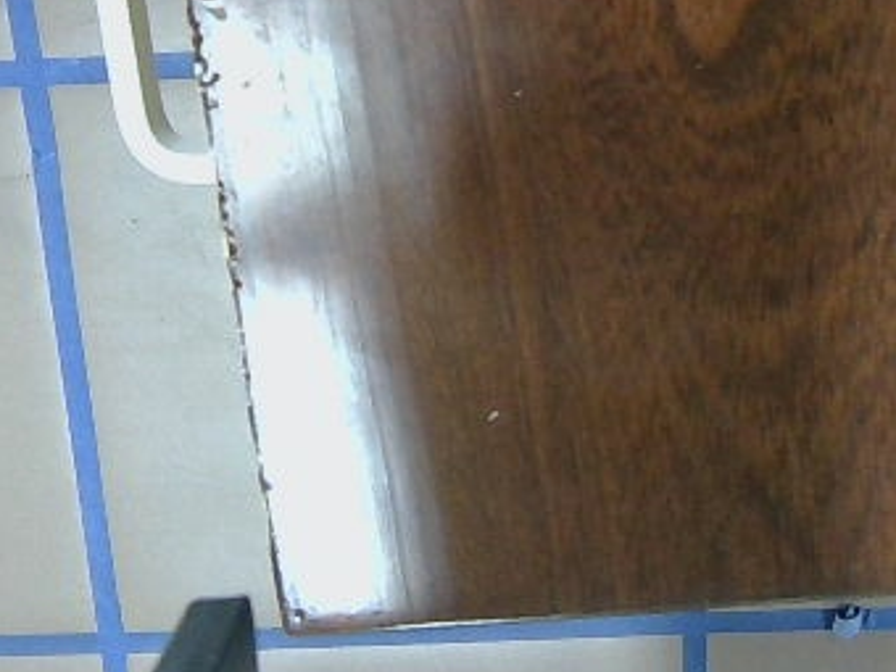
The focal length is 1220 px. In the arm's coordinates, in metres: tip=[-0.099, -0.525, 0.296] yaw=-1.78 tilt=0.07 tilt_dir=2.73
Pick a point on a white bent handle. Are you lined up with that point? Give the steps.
White bent handle: pixel (177, 159)
Going straight down, the gripper lands at: (596, 379)
Offset right in the image ≈ -0.100 m
Offset up in the image ≈ 0.038 m
Image right, in the arm's axes = (cos(yaw), sin(yaw)) = (cos(-1.78), sin(-1.78)) = (-0.208, -0.978)
Image up, in the arm's axes = (-sin(yaw), cos(yaw)) = (0.978, -0.208)
Move = offset right × image right + offset up × image up = -0.100 × (-0.208, -0.978) + 0.038 × (0.978, -0.208) = (0.058, 0.090) m
Goal = tip + move = (-0.099, -0.525) + (0.058, 0.090) = (-0.041, -0.435) m
Distance to move = √(0.058² + 0.090²) = 0.107 m
Lined up (within 0.02 m)? 0.107 ≥ 0.02, so no
